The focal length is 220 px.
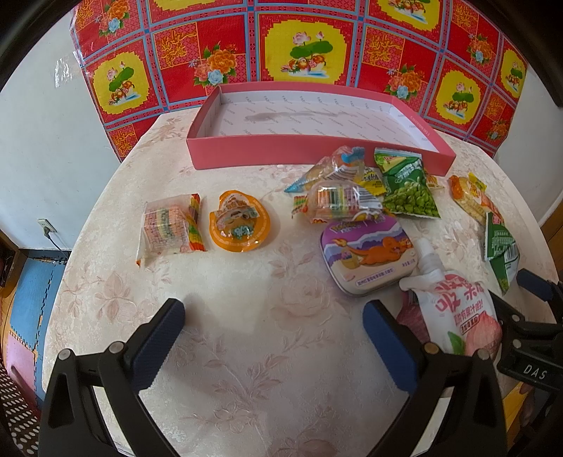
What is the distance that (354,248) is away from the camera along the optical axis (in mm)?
115

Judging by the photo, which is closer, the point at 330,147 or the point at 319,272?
the point at 319,272

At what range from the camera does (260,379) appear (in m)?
0.091

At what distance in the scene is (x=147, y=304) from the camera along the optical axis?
0.364ft

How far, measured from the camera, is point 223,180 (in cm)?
17.0

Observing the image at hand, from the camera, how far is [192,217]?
0.135 m

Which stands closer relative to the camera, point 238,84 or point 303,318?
point 303,318

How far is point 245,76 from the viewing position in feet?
0.797

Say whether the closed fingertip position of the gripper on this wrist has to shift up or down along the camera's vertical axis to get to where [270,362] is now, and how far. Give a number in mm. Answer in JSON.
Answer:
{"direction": "down", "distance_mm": 27}

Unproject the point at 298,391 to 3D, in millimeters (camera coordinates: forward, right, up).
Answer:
(87, 13, -76)

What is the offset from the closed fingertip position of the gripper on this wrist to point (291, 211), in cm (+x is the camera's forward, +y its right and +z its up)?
(1.9, 1.4, 5.5)

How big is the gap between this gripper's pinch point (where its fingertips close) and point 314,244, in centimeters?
4.2

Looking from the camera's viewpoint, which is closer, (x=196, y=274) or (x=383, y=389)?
(x=383, y=389)

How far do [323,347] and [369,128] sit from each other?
0.258m

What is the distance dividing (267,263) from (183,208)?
6.5 cm

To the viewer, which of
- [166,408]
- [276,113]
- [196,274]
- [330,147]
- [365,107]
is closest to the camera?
[166,408]

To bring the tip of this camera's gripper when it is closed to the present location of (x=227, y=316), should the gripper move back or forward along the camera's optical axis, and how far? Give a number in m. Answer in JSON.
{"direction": "back", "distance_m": 0.021}

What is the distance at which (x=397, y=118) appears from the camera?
255mm

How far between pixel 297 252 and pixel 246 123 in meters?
0.179

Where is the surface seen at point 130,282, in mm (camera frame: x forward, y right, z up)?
(118, -94, -28)

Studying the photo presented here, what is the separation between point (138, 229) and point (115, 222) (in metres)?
0.030

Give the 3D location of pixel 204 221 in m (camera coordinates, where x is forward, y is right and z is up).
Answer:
(0.145, -0.047, 0.013)

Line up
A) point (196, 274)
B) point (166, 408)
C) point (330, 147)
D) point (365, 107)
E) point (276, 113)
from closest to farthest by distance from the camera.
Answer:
1. point (166, 408)
2. point (196, 274)
3. point (330, 147)
4. point (276, 113)
5. point (365, 107)

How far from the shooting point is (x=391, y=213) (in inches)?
5.65

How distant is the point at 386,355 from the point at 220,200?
0.436ft

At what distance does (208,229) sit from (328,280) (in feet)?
0.277

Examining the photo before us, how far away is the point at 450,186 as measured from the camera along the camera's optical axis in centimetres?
17.7
